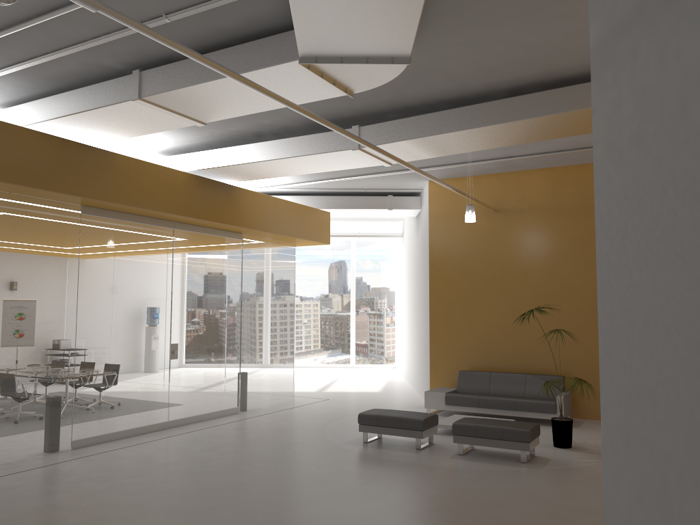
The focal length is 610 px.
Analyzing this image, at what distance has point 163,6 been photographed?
5.31m

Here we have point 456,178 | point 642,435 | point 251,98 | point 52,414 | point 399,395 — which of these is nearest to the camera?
point 642,435

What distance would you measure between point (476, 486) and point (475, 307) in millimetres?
5516

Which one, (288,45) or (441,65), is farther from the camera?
(441,65)

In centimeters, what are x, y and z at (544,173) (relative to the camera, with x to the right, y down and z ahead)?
(358, -163, 1117)

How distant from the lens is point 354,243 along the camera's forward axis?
20270 mm

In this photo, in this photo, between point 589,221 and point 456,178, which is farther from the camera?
point 456,178

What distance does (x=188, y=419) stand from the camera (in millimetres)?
9908

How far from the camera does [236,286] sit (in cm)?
1110

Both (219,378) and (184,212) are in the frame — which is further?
(219,378)

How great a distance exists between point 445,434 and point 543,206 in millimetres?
4636

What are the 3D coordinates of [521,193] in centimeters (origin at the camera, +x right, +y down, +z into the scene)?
(321, -130, 1136)

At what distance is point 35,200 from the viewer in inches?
305

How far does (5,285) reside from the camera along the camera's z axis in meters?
7.35

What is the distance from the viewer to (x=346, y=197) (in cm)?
1343

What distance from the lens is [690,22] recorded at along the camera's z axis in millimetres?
2970

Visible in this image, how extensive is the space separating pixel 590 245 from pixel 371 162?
4.50 m

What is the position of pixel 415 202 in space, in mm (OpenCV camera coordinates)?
(1448, -1341, 13442)

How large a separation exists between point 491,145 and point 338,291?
12.6m

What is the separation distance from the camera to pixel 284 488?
6329 millimetres

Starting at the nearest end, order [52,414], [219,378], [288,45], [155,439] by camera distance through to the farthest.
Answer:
[288,45] < [52,414] < [155,439] < [219,378]

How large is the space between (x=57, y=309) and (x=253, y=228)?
3.75 metres

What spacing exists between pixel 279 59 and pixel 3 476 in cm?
543
